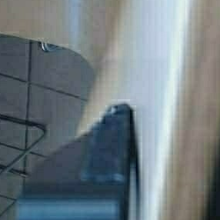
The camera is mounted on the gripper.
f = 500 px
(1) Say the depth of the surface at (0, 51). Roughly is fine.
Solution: Seen from the camera, the surface at (0, 51) lies at a depth of 4 feet.
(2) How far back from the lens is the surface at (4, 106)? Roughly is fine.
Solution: Looking through the camera, the surface at (4, 106) is about 4 feet away.
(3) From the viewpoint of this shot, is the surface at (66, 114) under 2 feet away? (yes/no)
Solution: No
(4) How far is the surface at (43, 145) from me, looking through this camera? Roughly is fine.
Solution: The distance between the lens and the surface at (43, 145) is 4 feet.
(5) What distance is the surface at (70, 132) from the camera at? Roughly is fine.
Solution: The distance from the camera to the surface at (70, 132) is 4 feet.
